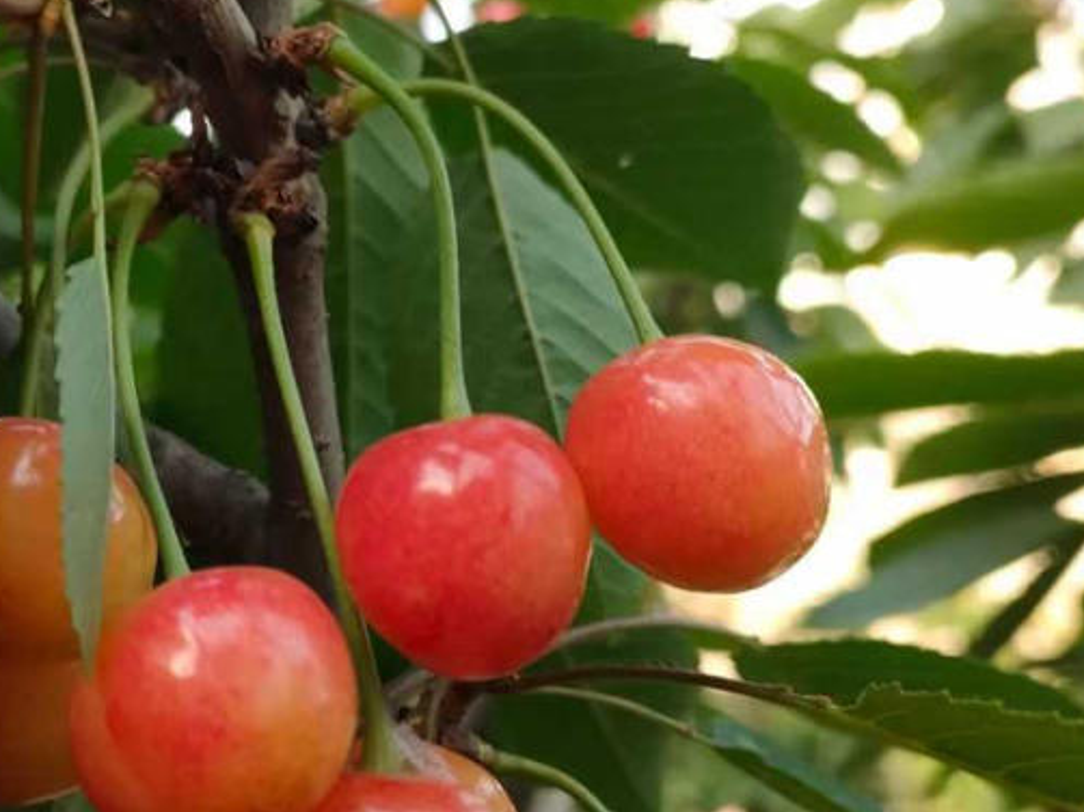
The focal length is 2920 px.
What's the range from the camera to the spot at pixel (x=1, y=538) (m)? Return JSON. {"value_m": 0.210}
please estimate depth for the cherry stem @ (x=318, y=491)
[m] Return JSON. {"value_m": 0.207}
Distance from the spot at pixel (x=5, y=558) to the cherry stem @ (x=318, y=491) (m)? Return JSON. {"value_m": 0.023}
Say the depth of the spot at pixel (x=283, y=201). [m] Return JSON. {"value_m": 0.222}
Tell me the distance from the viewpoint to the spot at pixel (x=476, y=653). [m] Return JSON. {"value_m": 0.202}
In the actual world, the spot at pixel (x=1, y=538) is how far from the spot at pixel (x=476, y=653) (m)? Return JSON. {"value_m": 0.036}
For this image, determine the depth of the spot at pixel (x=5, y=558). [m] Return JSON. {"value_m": 0.210}
